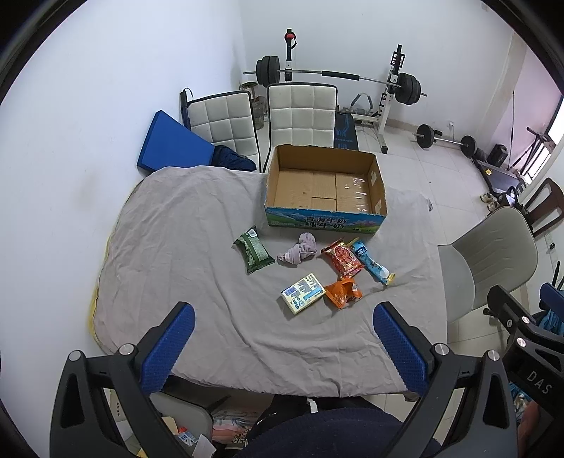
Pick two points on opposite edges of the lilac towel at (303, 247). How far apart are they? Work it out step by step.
Physical size ≈ 9.1 cm
Opposite edges: (288, 262), (314, 238)
Size in pixels = √((314 − 288)² + (262 − 238)²) = 35 px
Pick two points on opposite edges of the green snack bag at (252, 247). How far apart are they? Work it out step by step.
Physical size ≈ 10.2 cm
Opposite edges: (245, 232), (261, 267)
Size in pixels = √((261 − 245)² + (267 − 232)²) = 38 px
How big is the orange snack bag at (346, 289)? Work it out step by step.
Physical size ≈ 7.1 cm
Opposite edges: (330, 299), (356, 284)
Size in pixels = √((356 − 330)² + (299 − 284)²) = 30 px
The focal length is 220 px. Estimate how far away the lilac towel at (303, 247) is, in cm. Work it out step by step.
Depth = focal length × physical size ÷ size in pixels = 220 × 9.1 ÷ 35 = 57.2 cm
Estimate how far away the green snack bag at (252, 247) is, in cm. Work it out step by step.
Depth = focal length × physical size ÷ size in pixels = 220 × 10.2 ÷ 38 = 59.1 cm
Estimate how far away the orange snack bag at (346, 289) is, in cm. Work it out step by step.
Depth = focal length × physical size ÷ size in pixels = 220 × 7.1 ÷ 30 = 52.1 cm
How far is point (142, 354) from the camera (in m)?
0.067
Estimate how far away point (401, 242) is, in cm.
57.6
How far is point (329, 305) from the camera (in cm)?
50.0
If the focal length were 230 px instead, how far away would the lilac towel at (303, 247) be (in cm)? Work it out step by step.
Depth = focal length × physical size ÷ size in pixels = 230 × 9.1 ÷ 35 = 59.8 cm
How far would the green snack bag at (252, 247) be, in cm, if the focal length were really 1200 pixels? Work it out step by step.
Depth = focal length × physical size ÷ size in pixels = 1200 × 10.2 ÷ 38 = 322.1 cm
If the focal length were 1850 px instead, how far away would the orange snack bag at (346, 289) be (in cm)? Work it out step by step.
Depth = focal length × physical size ÷ size in pixels = 1850 × 7.1 ÷ 30 = 437.8 cm
